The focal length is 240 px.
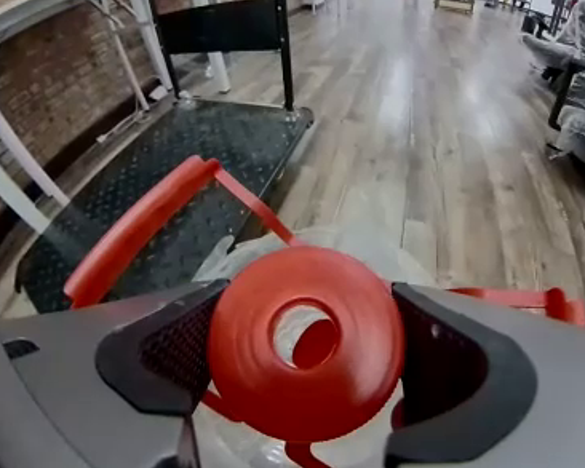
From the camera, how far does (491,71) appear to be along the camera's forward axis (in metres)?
1.09

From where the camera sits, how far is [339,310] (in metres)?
0.07

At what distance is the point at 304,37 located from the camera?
1684 millimetres

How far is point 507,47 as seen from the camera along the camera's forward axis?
1.37 meters

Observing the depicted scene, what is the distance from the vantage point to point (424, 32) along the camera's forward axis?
1.61 metres

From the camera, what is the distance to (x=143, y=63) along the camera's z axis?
1.12m

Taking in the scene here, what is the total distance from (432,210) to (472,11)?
476.6cm

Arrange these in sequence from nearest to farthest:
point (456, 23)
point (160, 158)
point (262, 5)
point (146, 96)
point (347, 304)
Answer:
1. point (347, 304)
2. point (262, 5)
3. point (160, 158)
4. point (146, 96)
5. point (456, 23)

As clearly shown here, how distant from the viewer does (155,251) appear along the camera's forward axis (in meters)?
0.51

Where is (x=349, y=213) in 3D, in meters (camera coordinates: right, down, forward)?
(0.165, -0.057, 0.692)

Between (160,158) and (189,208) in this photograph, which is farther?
(160,158)

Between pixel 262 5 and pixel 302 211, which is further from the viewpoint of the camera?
pixel 302 211

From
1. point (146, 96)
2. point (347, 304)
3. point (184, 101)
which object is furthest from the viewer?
point (146, 96)

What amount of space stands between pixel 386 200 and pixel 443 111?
2.143 ft

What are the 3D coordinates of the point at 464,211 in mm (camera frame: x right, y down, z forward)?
(520, -44, 640)

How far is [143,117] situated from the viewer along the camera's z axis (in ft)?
3.85

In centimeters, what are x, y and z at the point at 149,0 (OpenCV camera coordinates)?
(-48.6, -70.5, 47.9)

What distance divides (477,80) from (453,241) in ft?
4.04

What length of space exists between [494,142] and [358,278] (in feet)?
3.67

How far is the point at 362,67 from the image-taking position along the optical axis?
1.22m

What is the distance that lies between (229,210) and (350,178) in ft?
1.38

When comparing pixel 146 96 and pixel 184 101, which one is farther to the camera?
pixel 146 96

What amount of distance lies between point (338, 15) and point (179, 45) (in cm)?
278.9
